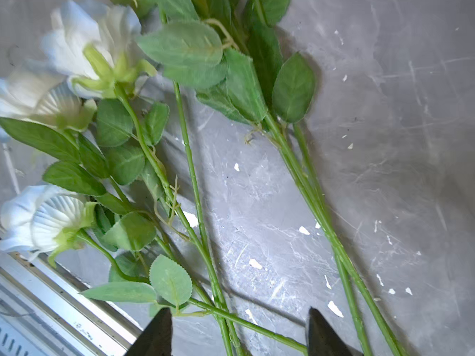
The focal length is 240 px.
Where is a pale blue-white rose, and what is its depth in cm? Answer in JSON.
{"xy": [33, 96], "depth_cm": 19.3}
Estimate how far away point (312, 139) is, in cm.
21.0
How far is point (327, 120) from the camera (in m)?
0.207
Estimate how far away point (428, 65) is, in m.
0.188
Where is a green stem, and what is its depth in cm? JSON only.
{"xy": [300, 135], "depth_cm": 20.3}
